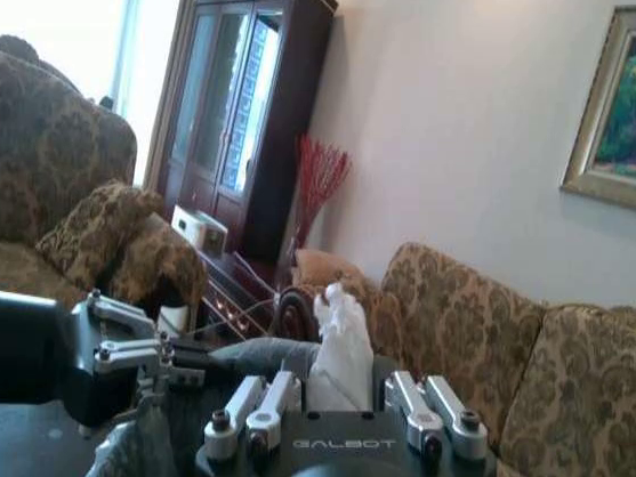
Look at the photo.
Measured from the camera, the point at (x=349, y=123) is 108.1 in away.
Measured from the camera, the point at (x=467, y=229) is 82.0 in away.
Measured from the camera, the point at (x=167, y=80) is 150.0 in away.
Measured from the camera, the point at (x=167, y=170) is 148.3 in away.
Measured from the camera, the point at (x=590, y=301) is 66.3 in away.
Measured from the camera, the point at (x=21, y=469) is 22.7 in away.
